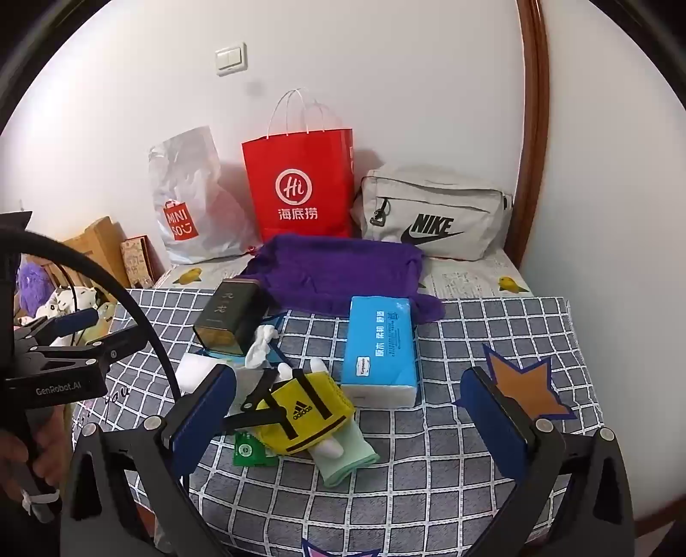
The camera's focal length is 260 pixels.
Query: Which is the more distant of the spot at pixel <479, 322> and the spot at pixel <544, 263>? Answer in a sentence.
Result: In this photo, of the spot at pixel <479, 322> and the spot at pixel <544, 263>, the more distant one is the spot at pixel <544, 263>.
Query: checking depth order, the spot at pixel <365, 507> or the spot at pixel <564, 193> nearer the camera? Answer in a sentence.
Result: Depth-wise, of the spot at pixel <365, 507> and the spot at pixel <564, 193>, the nearer is the spot at pixel <365, 507>.
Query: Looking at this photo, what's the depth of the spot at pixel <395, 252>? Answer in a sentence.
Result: The spot at pixel <395, 252> appears at a camera distance of 56.1 centimeters.
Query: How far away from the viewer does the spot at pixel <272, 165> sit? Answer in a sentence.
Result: The distance from the camera to the spot at pixel <272, 165> comes out to 51.6 centimeters.
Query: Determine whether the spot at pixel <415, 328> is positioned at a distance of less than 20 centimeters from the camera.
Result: no
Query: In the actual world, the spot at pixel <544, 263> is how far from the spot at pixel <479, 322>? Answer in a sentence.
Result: Measured point to point, the spot at pixel <544, 263> and the spot at pixel <479, 322> are 40.3 centimeters apart.
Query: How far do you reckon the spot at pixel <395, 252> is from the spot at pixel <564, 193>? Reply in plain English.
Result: Straight-line distance, the spot at pixel <395, 252> to the spot at pixel <564, 193>: 48.3 centimeters.
